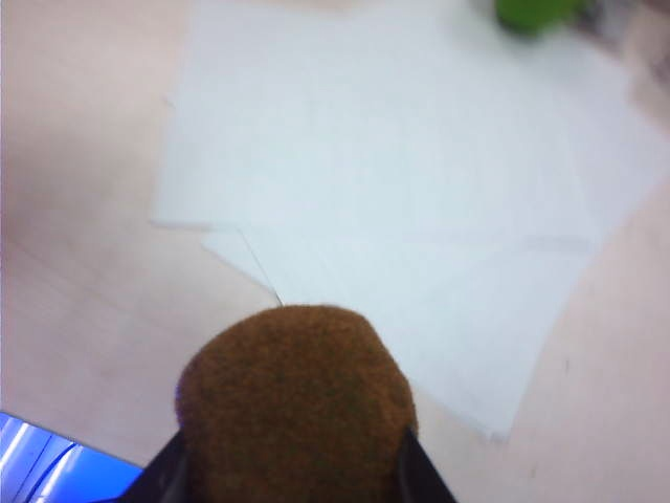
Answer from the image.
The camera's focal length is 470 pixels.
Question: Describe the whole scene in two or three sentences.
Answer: A fuzzy brown object that looks like a kiwi is close to the camera, with dark gripper parts beside it. Behind it, white sheet-like material lies on a pale surface, slightly out of focus. Part of something green shows at the top, and something shiny and blue shows in the bottom left corner.

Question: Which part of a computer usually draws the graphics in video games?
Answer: The graphics card (GPU)

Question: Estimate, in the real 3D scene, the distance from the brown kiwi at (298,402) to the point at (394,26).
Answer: 0.394 metres

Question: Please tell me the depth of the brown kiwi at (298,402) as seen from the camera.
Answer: 0.091 metres

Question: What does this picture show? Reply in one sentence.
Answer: It shows a close-up of a brown, kiwi-like object at a gripper, above a pale surface with white sheets on it.

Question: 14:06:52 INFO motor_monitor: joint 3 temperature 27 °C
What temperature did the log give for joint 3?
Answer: 27 °C

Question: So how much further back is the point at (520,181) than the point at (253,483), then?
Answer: 0.274 metres

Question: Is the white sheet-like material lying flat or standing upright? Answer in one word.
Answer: Flat

